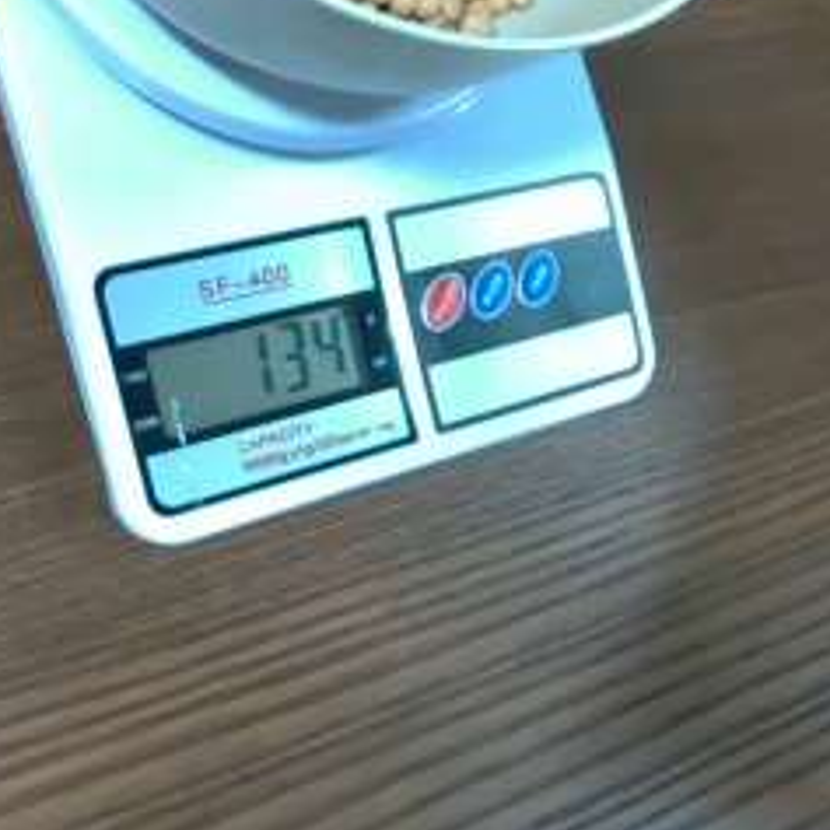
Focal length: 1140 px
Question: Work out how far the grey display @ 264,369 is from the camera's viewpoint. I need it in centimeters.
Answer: I'd say 26.0 cm.

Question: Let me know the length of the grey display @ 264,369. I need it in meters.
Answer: Approximately 0.049 m.

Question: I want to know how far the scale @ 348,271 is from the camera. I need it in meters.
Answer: Close to 0.270 m.

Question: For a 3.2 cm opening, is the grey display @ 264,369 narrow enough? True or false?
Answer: true

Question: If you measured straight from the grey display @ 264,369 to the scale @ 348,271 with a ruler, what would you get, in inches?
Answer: 1.3 in

